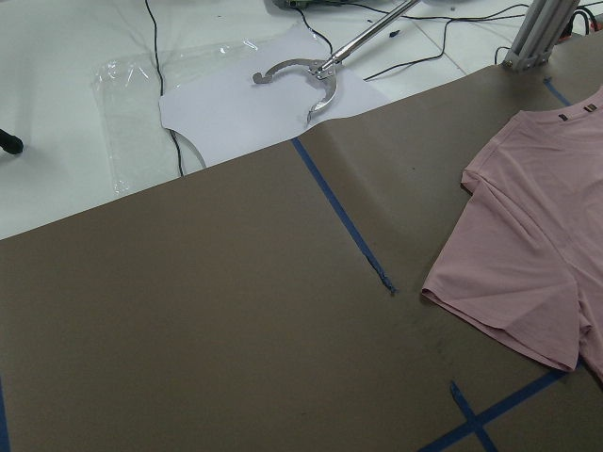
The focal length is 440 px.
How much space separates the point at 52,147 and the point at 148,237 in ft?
1.09

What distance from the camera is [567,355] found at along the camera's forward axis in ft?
1.48

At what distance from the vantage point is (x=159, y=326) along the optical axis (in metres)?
0.46

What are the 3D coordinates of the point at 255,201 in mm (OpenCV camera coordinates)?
(-57, -34, 542)

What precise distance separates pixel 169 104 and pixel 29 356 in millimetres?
473

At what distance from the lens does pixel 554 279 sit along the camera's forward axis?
1.634 ft

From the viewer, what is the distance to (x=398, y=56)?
33.65 inches

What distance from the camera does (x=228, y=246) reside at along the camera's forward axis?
509 millimetres

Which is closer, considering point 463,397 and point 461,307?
point 463,397

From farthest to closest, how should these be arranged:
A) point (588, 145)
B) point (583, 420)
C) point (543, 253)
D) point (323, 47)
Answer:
point (323, 47) > point (588, 145) > point (543, 253) > point (583, 420)

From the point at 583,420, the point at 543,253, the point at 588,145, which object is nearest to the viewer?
the point at 583,420

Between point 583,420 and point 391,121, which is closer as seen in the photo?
point 583,420

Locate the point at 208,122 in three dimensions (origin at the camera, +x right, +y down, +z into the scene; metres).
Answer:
(-0.157, -0.179, 0.740)

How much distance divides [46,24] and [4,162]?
351mm

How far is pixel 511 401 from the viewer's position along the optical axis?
1.407 feet

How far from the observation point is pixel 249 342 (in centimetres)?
45.2

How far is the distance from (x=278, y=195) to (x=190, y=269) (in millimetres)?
141

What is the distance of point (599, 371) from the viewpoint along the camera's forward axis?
443 millimetres

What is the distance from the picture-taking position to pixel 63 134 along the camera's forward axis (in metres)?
0.72

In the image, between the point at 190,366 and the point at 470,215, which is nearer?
the point at 190,366

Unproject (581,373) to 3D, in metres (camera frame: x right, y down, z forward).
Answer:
(0.285, 0.148, 0.445)

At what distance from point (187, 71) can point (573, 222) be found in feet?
2.21

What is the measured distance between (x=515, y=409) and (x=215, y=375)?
296 millimetres
